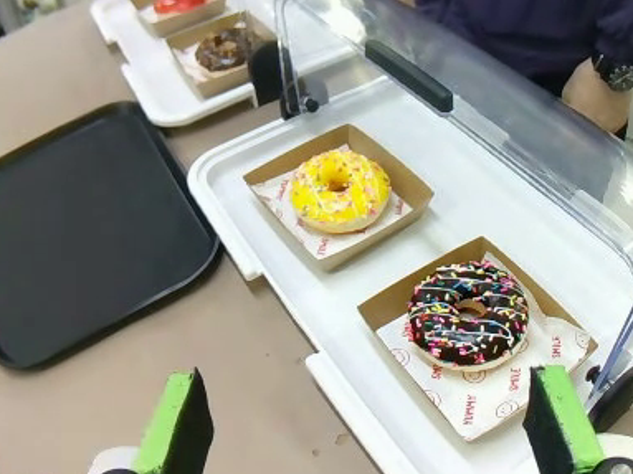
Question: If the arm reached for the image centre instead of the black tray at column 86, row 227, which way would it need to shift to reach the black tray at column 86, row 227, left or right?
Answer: left

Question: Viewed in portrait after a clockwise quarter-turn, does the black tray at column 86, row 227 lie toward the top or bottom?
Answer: top

